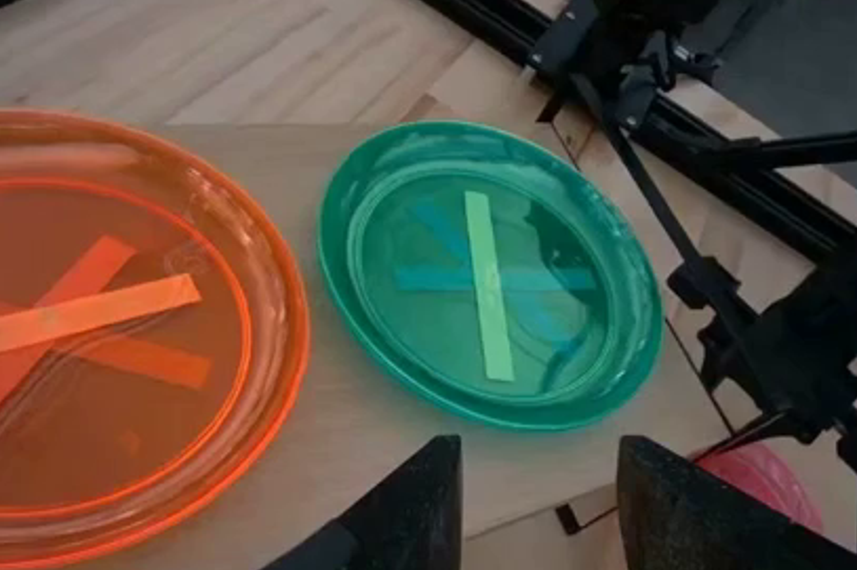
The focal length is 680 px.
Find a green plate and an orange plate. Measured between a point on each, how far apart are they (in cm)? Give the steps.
Green plate: at (489, 272), depth ≈ 30.2 cm
Orange plate: at (32, 339), depth ≈ 20.9 cm
Gap in the image plane ≈ 14.5 cm
Depth gap = 30.2 − 20.9 = 9.3 cm
Straight-line distance = √(gap in the image plane² + depth gap²) = √(14.5² + 9.3²) = 17.2 cm
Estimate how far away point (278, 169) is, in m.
0.286
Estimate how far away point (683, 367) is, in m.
0.326
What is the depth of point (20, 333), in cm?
20.9
